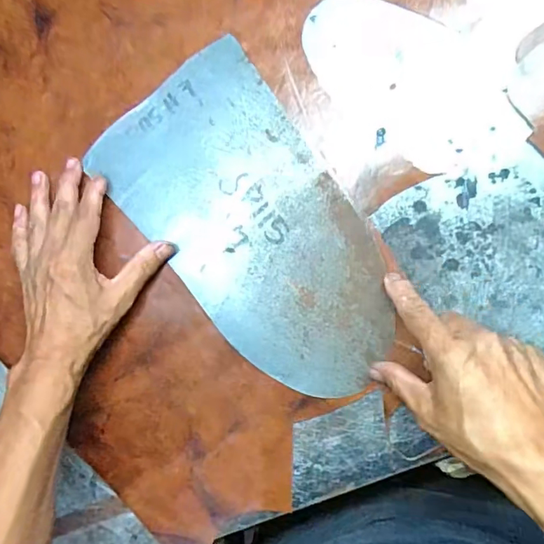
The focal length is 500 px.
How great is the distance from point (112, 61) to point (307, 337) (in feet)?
0.934

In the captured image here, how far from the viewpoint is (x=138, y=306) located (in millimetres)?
419

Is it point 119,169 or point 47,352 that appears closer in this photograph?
point 47,352

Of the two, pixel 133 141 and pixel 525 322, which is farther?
pixel 133 141

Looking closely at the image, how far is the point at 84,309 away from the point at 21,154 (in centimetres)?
16.3

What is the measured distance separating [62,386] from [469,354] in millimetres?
284

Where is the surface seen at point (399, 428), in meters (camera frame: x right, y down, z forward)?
(0.100, 0.122, 0.390)

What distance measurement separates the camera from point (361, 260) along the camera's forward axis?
39.7cm

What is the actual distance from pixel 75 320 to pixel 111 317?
0.087ft

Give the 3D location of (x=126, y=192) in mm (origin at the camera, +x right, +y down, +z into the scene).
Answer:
(-123, -67, 421)

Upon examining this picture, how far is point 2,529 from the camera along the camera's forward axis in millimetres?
304

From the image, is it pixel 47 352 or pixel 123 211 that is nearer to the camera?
pixel 47 352

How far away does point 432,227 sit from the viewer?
1.288 feet

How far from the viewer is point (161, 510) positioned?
16.31 inches

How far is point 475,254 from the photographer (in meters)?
0.387

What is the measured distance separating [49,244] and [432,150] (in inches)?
12.32

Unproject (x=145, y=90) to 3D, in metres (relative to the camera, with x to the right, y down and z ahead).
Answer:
(-0.107, -0.153, 0.419)

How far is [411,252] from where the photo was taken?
39.5 centimetres

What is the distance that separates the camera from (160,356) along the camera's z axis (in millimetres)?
418

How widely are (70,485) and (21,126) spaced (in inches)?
12.37

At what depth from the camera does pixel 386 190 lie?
1.305 ft
